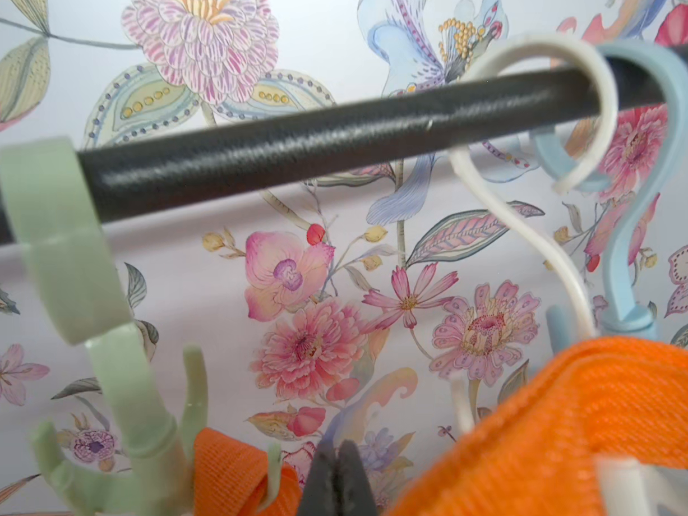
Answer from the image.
In the comparison between the surface at (59, 70) and the rail near (272, 155), the closer to the camera is the rail near (272, 155).
The camera is separated from the surface at (679, 259) by 50.5cm.
The distance from the camera to the surface at (537, 26) is 33.2cm.
